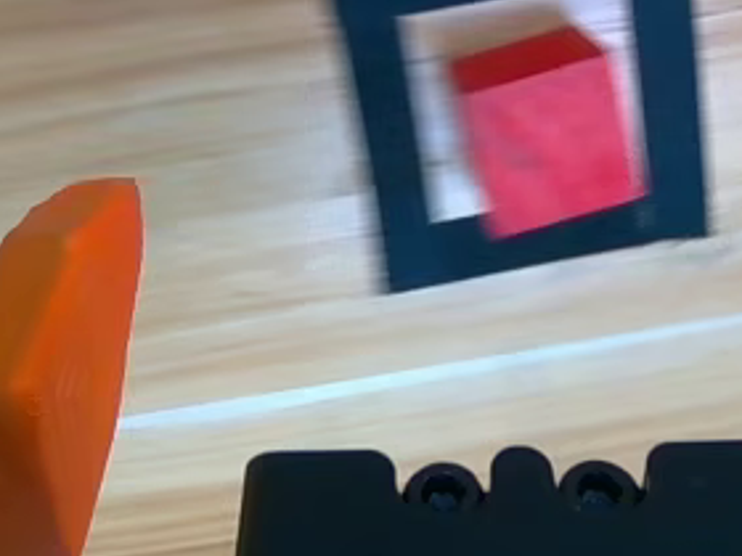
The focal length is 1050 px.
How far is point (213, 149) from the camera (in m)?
0.301
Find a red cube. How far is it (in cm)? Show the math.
Pixel: (539, 96)
Edges: (467, 149), (621, 109)
Size in pixels = sqrt((621 - 467)^2 + (149 - 109)^2) = 159 px
True size: about 3.9 cm
Depth = focal length * true size / size in pixels = 1050 * 3.9 / 159 = 25.8 cm
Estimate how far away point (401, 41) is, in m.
0.293
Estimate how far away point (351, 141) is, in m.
0.301
